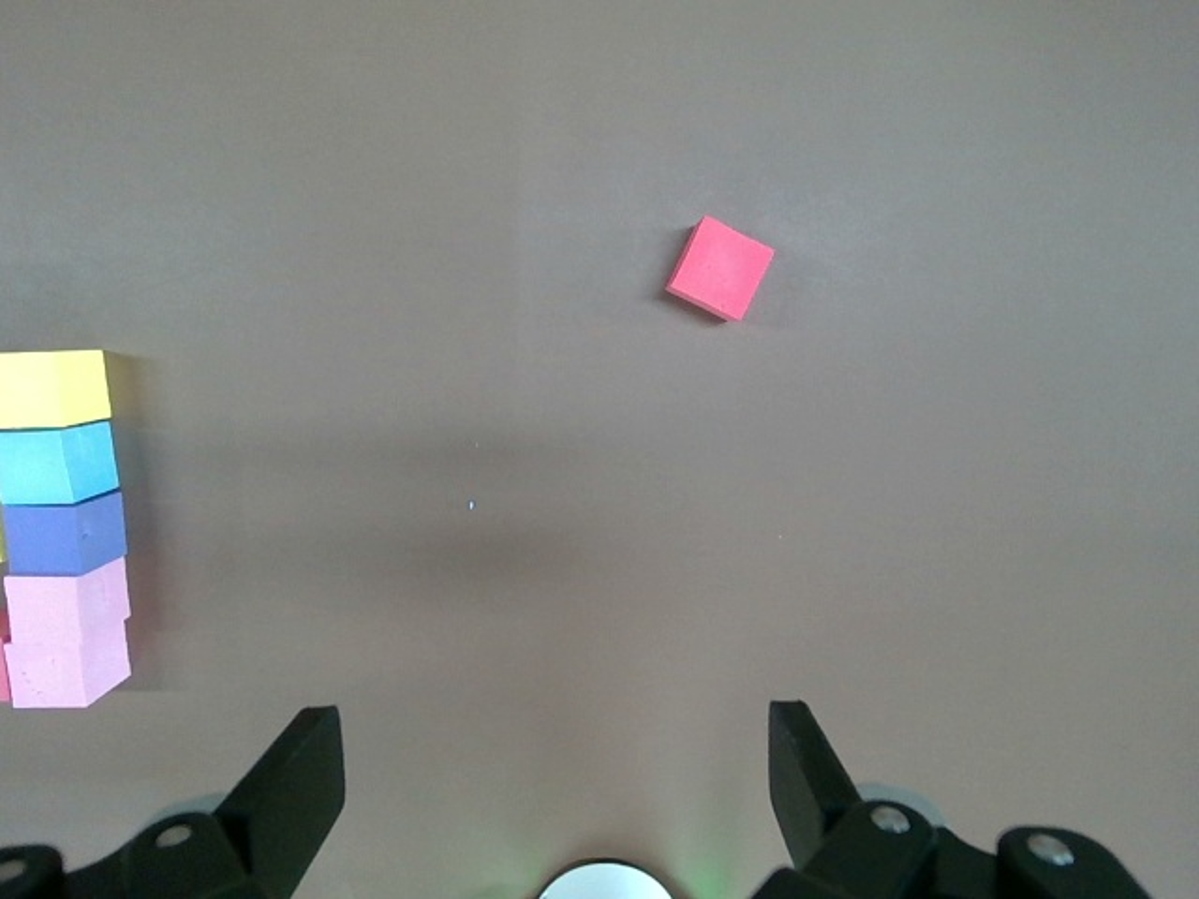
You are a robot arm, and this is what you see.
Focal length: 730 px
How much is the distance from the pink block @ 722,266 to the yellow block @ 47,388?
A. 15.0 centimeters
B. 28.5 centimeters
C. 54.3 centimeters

C

